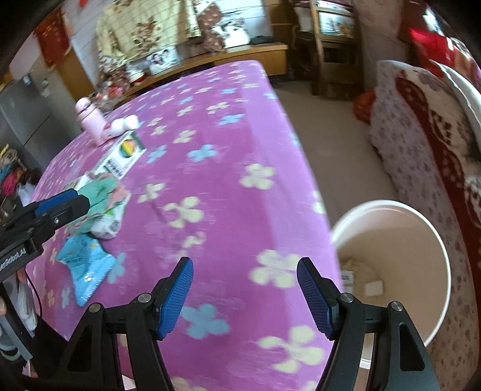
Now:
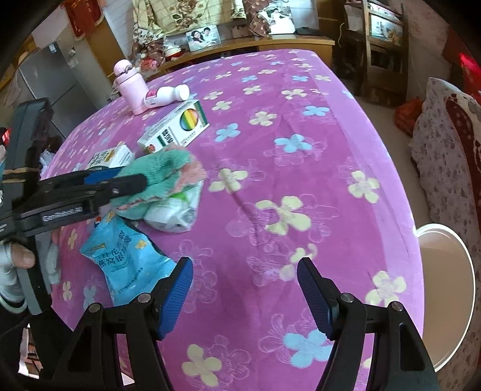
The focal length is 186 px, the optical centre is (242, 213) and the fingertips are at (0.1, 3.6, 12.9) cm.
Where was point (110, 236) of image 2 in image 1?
[76, 245]
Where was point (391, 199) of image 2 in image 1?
[288, 182]
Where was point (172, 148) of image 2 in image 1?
[104, 177]
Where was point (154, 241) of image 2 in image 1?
[102, 243]
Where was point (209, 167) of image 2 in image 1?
[140, 184]
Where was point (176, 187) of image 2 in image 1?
[109, 205]
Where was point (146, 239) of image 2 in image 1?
[97, 242]
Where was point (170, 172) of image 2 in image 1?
[104, 195]
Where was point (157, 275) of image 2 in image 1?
[102, 267]
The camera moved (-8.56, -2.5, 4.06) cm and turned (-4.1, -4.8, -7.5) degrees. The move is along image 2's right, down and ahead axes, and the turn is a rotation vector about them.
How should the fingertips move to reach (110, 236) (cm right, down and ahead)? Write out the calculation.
Match in image 1: (76, 245)
Lens distortion: significant, but it mostly cancels in the depth
With the camera's turn undone = (76, 245) rotated by (4.1, 4.8, 7.5) degrees = (101, 210)
Parallax in y = 210 − 236 = -26 px
Pixels from centre = 210 − 213 = -3 px
Depth = (focal length × move down − pixels from centre × move ahead) / parallax = (186 × (-2.5) − (-3) × 4.06) / (-26) = (-465 − (-12.18)) / (-26) = -452.82 / (-26) = 17.4 cm
Right of the camera ≈ -15.3 cm
Down from the camera ≈ 2.7 cm
From the fingertips = (right, down, depth) − fingertips = (-15.3, 2.7, 17.4) − (0.1, 3.6, 12.9) = (-15.4, -0.9, 4.5) cm
Between the fingers? no
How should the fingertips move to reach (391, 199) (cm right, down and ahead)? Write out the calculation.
Match in image 1: (288, 182)
Lens distortion: too large to triangulate
Estimated depth ≈ 14.8 cm
Right of the camera ≈ 15.7 cm
Down from the camera ≈ -1.5 cm
From the fingertips = (right, down, depth) − fingertips = (15.7, -1.5, 14.8) − (0.1, 3.6, 12.9) = (15.6, -5.1, 1.9) cm
Between the fingers? no
